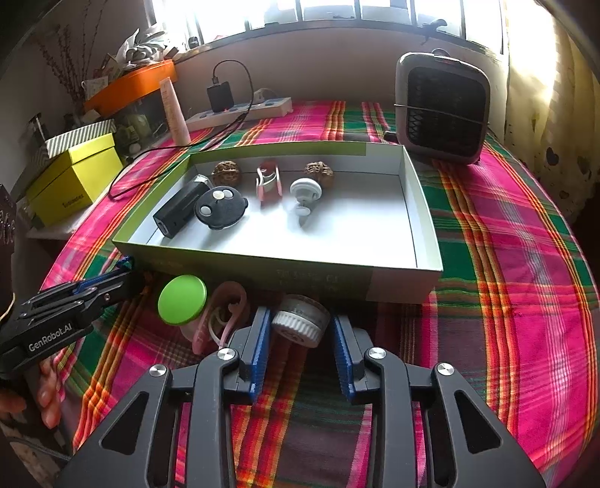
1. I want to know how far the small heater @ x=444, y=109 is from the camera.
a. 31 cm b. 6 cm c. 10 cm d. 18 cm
d.
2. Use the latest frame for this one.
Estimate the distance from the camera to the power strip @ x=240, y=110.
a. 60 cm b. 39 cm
b.
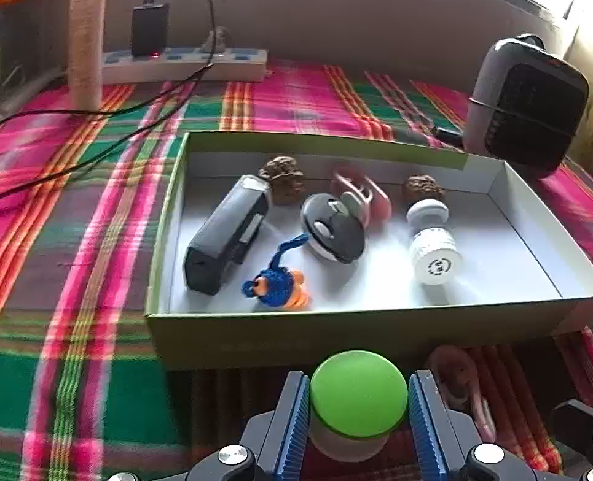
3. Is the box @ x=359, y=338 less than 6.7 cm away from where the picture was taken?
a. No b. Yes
a.
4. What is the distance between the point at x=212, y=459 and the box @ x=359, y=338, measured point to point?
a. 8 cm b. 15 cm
a.
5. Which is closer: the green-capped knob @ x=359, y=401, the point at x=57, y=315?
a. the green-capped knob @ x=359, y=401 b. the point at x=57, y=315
a.
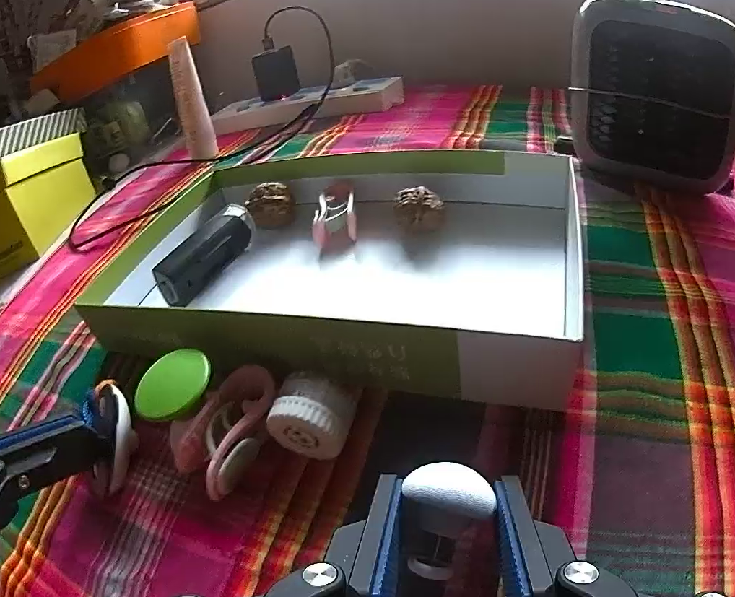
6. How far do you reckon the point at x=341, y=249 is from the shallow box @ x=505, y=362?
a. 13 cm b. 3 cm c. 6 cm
a.
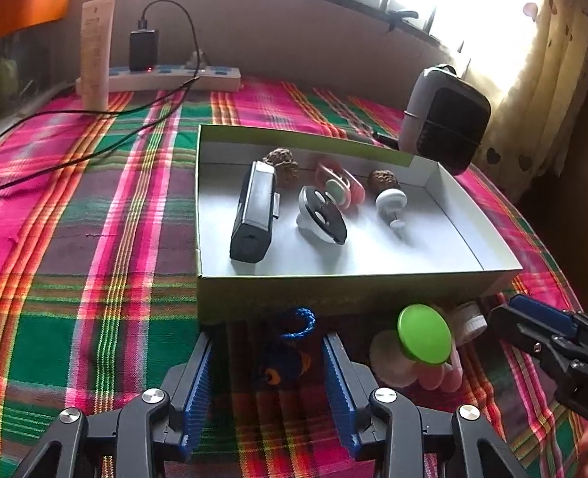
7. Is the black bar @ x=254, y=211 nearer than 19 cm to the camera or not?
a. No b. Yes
b.
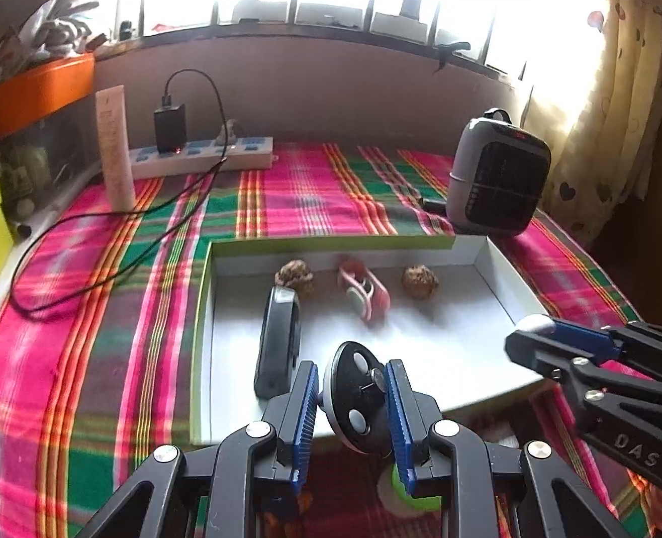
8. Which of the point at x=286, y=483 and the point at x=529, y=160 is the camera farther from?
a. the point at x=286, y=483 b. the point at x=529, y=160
b.
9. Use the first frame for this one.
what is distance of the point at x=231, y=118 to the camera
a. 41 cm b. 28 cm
a.
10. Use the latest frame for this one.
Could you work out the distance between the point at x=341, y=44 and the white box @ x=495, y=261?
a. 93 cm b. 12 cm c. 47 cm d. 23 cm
c.
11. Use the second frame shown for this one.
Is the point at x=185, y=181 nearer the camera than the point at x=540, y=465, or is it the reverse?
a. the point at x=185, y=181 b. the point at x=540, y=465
b.
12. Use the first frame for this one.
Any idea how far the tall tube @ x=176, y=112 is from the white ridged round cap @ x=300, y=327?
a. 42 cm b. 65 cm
a.
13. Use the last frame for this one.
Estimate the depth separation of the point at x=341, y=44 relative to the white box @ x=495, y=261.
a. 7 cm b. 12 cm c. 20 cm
c.
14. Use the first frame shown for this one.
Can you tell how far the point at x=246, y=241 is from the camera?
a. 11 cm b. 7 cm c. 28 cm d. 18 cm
d.
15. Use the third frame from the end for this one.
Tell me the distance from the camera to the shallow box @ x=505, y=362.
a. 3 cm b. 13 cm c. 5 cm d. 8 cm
b.
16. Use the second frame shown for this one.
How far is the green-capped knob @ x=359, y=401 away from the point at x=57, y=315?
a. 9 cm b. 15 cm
b.
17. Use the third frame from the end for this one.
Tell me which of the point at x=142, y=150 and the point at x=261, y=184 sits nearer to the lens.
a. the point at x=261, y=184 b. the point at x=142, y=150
a.
